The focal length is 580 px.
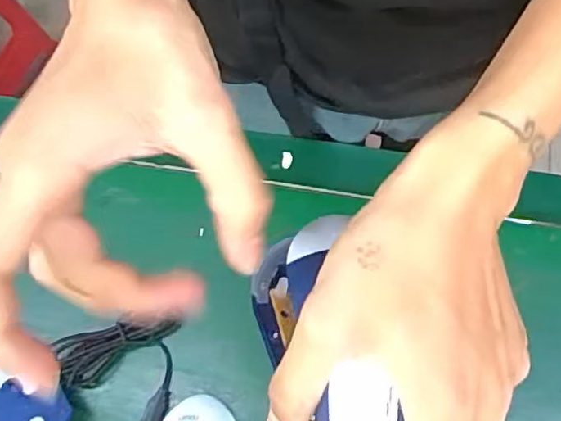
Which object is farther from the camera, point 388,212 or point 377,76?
point 377,76

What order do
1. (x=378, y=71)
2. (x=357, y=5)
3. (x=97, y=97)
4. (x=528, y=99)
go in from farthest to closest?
1. (x=378, y=71)
2. (x=357, y=5)
3. (x=528, y=99)
4. (x=97, y=97)

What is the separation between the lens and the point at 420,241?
0.21 metres

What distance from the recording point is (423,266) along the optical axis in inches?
8.17

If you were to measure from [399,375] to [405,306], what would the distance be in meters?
0.02

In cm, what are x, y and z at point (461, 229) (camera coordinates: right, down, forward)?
(6.8, 0.7, 21.6)

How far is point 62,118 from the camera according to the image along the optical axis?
193 mm

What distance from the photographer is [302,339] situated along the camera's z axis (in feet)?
0.72

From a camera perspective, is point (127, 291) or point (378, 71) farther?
point (378, 71)

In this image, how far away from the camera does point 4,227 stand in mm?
189

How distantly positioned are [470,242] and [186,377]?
0.33 metres

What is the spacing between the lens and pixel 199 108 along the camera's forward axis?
20.1 centimetres

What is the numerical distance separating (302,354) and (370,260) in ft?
0.14

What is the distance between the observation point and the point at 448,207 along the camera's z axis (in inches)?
8.38

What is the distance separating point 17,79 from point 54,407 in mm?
1068

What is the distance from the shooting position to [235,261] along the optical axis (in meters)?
0.22

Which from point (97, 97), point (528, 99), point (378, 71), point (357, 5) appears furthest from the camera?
point (378, 71)

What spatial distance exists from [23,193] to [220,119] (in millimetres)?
68

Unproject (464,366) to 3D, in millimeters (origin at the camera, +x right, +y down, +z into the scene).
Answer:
(65, 54, 204)

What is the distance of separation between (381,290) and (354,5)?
0.19 metres

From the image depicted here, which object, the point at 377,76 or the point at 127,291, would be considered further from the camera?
the point at 377,76

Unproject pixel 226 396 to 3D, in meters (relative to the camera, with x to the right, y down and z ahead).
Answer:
(-0.043, 0.149, 0.485)

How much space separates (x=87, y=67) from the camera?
20.3cm
